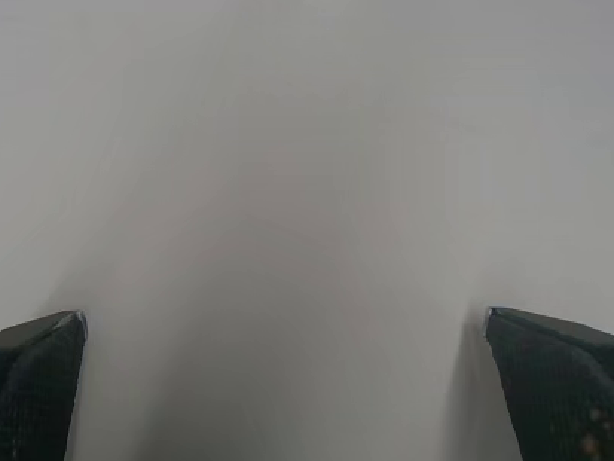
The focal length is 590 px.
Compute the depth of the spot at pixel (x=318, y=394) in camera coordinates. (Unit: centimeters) That's 9.6 centimeters.
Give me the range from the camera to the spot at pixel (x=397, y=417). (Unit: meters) The camera is 0.096 meters from the spot at pixel (x=397, y=417).
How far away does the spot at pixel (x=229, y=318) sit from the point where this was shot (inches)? That's 4.0 inches.
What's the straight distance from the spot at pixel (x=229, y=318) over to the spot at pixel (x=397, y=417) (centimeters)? Best guess: 3.2 centimeters.
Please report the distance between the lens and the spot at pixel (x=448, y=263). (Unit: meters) Maybe 0.110 meters.
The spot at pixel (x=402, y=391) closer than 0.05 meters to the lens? no
